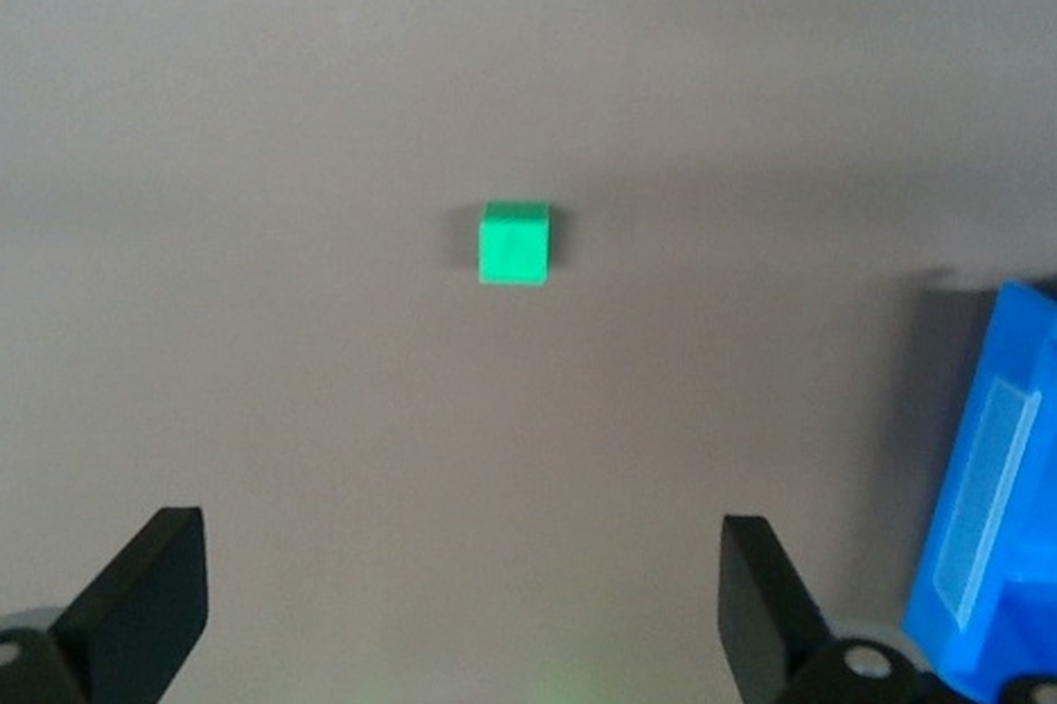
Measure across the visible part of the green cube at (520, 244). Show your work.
Actual span ≈ 3.7 cm
Endpoints: (477, 244), (549, 244)
Span in the image = 549 - 477 = 72 px
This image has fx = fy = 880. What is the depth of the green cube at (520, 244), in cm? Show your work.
Distance = focal length × actual span / span in the image = 880 × 3.7 / 72 = 45.2 cm
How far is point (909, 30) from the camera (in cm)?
43.3
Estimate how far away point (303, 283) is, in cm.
49.1
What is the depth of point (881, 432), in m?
0.51
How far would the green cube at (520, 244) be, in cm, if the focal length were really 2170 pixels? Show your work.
Distance = focal length × actual span / span in the image = 2170 × 3.7 / 72 = 111.5 cm
